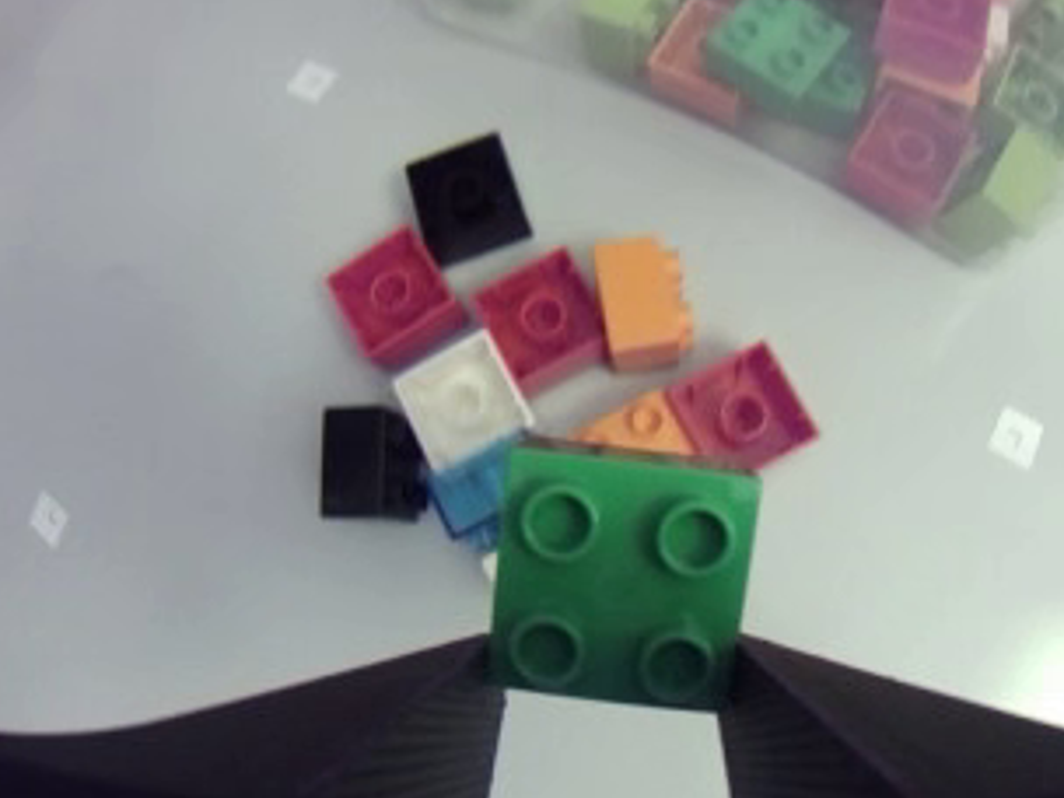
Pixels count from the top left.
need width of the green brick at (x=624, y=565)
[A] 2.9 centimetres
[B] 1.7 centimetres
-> A
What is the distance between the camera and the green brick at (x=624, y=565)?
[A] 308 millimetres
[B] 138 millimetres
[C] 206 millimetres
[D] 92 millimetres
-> D
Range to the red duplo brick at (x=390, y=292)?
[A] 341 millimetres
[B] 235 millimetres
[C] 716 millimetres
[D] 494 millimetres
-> B
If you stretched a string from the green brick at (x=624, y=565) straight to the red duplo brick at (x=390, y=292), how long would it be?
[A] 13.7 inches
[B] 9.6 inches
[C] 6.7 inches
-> C
